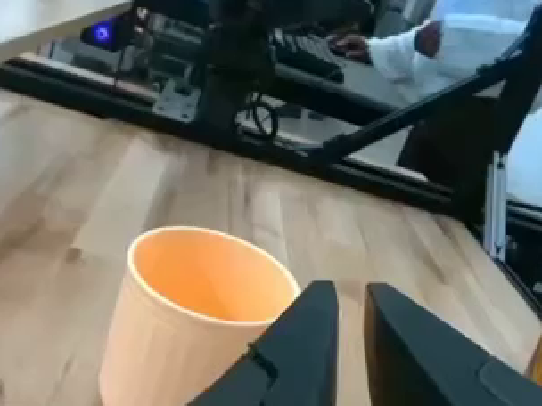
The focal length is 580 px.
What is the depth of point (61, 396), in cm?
25.7
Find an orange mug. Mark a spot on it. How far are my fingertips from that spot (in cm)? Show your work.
Where the fingertips would meet: at (352, 305), depth ≈ 11.0 cm
Orange mug: at (191, 344), depth ≈ 24.7 cm
Ahead = object depth - fingertip depth = 24.7 - 11.0 = 13.7 cm
Right of the fingertips ≈ -5.6 cm
Down from the fingertips ≈ 4.1 cm
Straight-line distance = √(ahead² + right² + down²) = √(13.7² + (-5.6)² + 4.1²) = 15.4 cm
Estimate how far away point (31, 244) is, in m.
0.334
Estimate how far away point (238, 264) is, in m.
0.301
